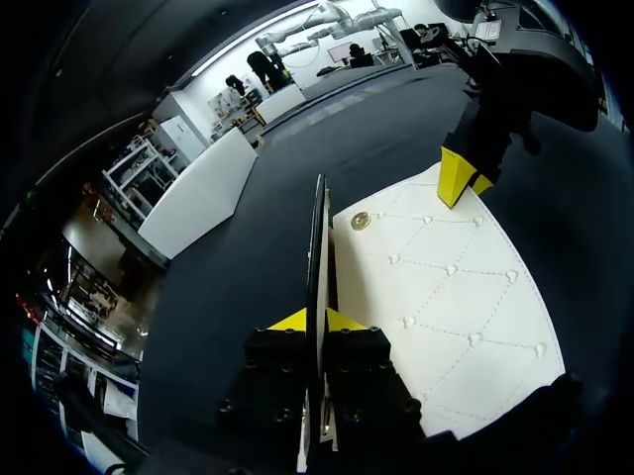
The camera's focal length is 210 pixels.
Looking through the camera, the spot at pixel <147, 191> is about 269.3 cm away.
Of the spot at pixel <410, 137> and the spot at pixel <241, 104>, the camera is farther from the spot at pixel <241, 104>.
The spot at pixel <169, 272> and the spot at pixel <197, 313> are 29.4 cm apart.
Ranking the spot at pixel <197, 313> and the spot at pixel <169, 272> by depth, the farther comes out as the spot at pixel <169, 272>.
The range offset of the spot at pixel <297, 131> beyond the spot at pixel <467, 143> is 59.0 cm.
